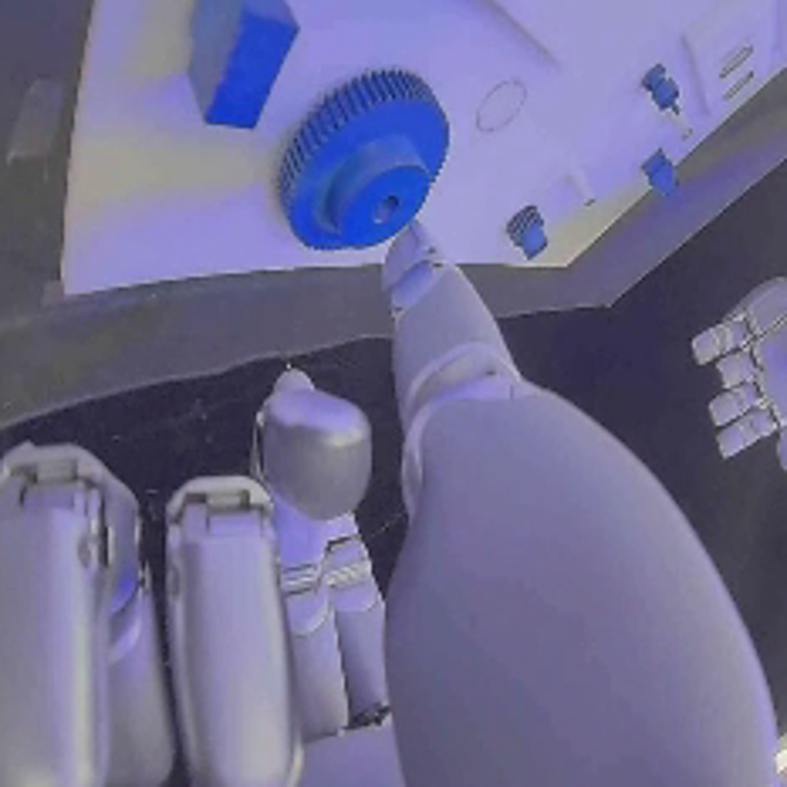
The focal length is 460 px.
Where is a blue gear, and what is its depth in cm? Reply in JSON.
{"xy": [359, 167], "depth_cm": 12.7}
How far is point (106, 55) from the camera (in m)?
0.070
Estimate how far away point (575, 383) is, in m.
1.032
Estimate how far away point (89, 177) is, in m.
0.093
